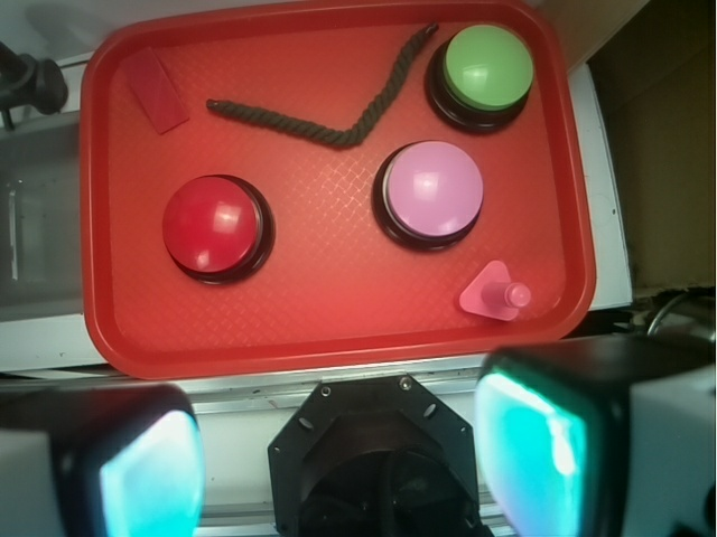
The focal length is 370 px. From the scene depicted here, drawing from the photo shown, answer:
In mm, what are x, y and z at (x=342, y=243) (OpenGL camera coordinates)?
(1, 24, -293)

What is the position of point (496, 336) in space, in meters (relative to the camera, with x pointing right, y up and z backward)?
(0.121, -0.048, -0.283)

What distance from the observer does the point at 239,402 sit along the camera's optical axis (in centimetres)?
29.0

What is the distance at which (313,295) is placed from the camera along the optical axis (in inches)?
11.43

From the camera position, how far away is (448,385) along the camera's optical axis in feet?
0.930

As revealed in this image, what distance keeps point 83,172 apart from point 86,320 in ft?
0.386

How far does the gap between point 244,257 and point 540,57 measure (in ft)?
0.973

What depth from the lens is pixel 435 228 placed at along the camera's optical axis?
0.267 meters

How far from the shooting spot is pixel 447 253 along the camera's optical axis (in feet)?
0.963

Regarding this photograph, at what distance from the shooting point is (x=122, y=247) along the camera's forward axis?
0.293 meters

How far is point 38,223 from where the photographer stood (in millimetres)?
322

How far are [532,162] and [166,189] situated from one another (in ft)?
0.990

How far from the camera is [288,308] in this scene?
0.290m

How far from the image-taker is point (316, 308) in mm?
290

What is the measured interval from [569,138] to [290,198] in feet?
0.760

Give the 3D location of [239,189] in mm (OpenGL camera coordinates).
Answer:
(-73, 61, -266)

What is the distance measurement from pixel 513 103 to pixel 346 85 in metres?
0.132

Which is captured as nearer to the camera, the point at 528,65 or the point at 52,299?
the point at 528,65

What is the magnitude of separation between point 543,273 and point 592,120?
0.143m
